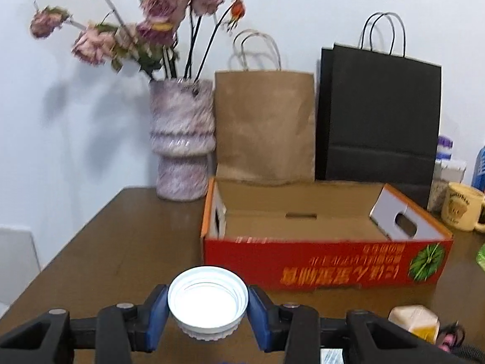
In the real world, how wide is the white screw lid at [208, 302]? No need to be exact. Around 4 centimeters across.
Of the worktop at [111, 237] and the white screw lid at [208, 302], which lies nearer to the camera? The white screw lid is nearer.
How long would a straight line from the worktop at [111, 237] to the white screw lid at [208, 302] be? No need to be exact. About 37 centimeters, straight-line.
